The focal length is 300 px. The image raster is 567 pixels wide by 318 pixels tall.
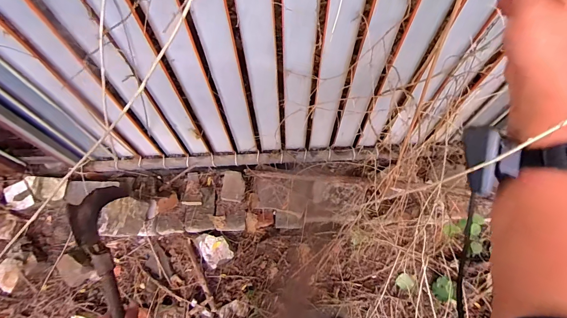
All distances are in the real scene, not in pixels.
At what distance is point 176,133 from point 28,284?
919mm

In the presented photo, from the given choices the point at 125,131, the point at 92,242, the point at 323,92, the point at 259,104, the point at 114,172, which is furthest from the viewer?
the point at 114,172

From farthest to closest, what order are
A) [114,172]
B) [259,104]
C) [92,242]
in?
[114,172] → [259,104] → [92,242]

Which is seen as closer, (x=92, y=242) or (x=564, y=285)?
(x=564, y=285)

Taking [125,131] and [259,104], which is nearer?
[259,104]

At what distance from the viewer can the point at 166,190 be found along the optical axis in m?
1.332

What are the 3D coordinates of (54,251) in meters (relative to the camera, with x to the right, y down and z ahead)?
(-1.003, 0.405, 1.315)

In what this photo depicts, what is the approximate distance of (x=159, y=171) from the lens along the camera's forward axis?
4.388 feet

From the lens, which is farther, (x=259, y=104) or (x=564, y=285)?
(x=259, y=104)

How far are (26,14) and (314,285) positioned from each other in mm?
1284

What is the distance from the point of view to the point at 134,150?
4.181 ft

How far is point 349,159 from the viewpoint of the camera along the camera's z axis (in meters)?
1.290

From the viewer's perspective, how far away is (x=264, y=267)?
50.69 inches

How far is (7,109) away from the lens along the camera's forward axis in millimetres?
985

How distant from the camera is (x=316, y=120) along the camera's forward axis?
111.5cm

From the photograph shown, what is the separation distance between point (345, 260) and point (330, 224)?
0.172 metres

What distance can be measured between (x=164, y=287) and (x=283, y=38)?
1.105 meters

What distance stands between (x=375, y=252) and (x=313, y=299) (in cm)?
33.0

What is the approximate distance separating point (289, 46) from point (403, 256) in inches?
38.98

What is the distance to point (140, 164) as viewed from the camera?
1.308m

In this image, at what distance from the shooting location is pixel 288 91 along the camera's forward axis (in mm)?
910

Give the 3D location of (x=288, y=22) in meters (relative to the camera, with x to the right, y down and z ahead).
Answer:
(0.012, -0.313, 0.687)

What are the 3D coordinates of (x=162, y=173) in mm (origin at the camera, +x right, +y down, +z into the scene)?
(-539, 64, 1332)
